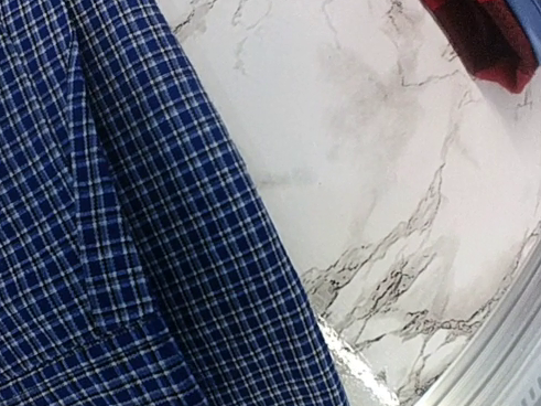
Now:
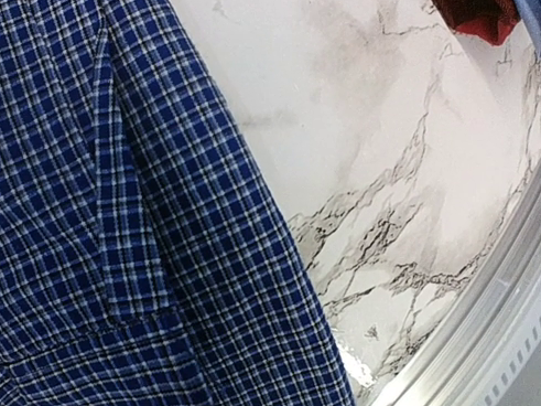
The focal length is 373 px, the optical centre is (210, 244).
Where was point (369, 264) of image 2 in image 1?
[381, 313]
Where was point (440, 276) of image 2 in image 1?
[451, 321]
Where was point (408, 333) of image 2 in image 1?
[417, 376]
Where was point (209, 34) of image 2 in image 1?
[231, 94]
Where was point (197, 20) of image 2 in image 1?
[219, 79]
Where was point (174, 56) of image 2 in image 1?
[196, 122]
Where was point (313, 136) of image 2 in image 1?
[330, 193]
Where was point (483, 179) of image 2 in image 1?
[498, 225]
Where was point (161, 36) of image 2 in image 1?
[183, 102]
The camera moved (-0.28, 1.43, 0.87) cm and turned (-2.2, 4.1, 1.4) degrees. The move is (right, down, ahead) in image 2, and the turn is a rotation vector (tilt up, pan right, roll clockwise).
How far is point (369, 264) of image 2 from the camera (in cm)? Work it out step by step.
In image 1: (381, 313)
Lens distortion: too large to triangulate
Depth by eye ≈ 14.9 cm
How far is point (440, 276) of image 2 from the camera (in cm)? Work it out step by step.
In image 1: (451, 321)
Lens distortion: too large to triangulate
Depth by eye ≈ 16.0 cm
